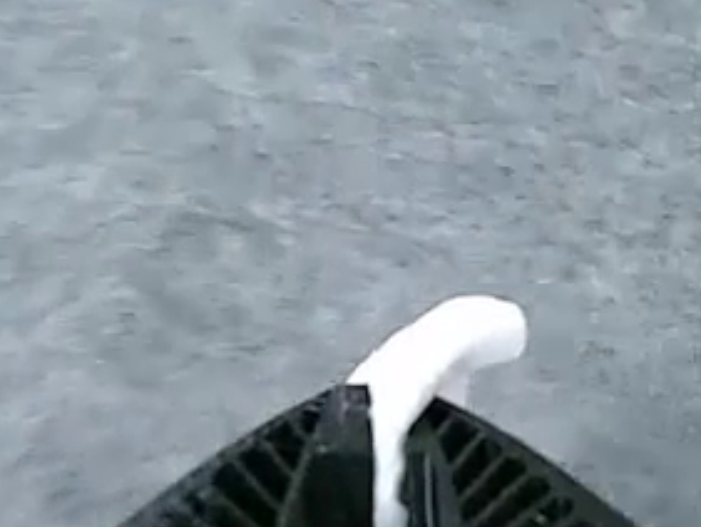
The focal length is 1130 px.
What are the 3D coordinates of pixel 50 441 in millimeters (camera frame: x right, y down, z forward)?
(-55, 33, 216)

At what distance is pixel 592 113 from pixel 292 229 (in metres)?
0.07

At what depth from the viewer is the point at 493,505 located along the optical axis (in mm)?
106

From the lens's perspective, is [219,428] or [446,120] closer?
[219,428]

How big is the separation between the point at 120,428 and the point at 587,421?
8.8cm

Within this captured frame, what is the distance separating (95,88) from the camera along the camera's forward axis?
270 mm

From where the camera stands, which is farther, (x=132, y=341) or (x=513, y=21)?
(x=513, y=21)

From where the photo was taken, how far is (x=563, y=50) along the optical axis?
0.875 feet

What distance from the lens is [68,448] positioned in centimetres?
21.5

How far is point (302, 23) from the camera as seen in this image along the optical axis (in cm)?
27.9

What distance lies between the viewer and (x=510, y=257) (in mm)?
234

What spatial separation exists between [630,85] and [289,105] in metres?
0.08

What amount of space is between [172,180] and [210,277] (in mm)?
29

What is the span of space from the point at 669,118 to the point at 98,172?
0.423ft

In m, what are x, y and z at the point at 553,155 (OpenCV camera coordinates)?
(0.045, -0.024, 0.248)

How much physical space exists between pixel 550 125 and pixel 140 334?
101mm

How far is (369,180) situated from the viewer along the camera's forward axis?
24.7cm

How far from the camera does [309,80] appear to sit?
26.7 cm

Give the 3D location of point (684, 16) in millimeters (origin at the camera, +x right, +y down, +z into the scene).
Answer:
(82, -61, 271)

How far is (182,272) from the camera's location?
23.6cm
